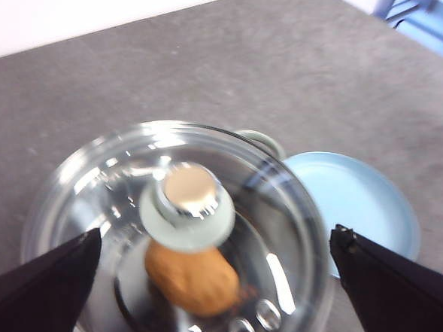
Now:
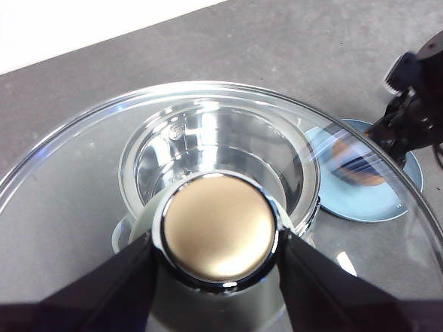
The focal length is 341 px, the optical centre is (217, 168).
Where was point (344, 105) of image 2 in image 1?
[310, 134]
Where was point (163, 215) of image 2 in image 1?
moved
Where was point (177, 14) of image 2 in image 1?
[109, 25]
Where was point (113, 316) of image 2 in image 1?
on the gripper
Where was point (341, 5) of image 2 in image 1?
[291, 25]
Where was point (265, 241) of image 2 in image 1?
moved
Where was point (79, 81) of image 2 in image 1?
out of view
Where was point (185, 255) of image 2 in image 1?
moved
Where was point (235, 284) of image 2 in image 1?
moved
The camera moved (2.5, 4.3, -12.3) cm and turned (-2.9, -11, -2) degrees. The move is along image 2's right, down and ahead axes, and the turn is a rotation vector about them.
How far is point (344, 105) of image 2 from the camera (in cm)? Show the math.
In image 1: (310, 134)
Lens distortion: small
With the camera's turn undone = (310, 134) rotated by (2.9, 11, 2) degrees = (388, 118)
Parallax in x = 388 - 344 = 44 px
Pixels from centre = 388 - 217 = 171 px
Depth = (focal length * move right - pixels from centre * move ahead) / parallax = (341 * 2.5 - 171 * (-12.3)) / 44 = (852.5 - (-2103.3)) / 44 = 2955.8 / 44 = 67.2 cm
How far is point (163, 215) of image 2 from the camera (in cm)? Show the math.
In image 1: it moved, so can't triangulate
Depth by eye: about 11.0 cm
